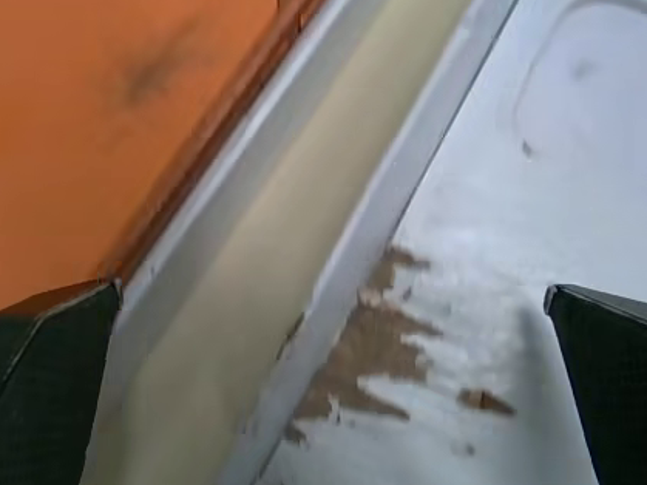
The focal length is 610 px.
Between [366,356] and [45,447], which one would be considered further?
[366,356]

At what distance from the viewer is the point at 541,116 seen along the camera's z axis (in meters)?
0.12

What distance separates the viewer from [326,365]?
0.11m

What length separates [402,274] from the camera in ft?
0.37

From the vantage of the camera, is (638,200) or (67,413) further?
(638,200)

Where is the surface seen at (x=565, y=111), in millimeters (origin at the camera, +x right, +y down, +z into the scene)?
(48, -26, 124)

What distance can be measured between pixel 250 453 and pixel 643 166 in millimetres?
91

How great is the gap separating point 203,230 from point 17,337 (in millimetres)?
51

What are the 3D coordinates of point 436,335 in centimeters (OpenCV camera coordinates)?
(2.0, 1.7, 10.9)

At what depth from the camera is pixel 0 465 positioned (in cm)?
5.9

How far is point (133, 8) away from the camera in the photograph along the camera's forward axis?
0.12 metres

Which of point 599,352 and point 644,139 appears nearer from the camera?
point 599,352

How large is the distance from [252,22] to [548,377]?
0.08 metres

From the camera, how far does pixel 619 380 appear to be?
82 millimetres

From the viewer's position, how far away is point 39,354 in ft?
0.22

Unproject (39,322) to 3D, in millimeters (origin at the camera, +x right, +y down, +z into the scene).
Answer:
(-34, 9, 70)

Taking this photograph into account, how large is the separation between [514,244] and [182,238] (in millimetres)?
61

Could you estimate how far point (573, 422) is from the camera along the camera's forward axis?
10.3 cm

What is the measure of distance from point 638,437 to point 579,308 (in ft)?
0.07

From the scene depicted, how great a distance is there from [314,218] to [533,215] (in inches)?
1.64

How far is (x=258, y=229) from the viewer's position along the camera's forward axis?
0.12m
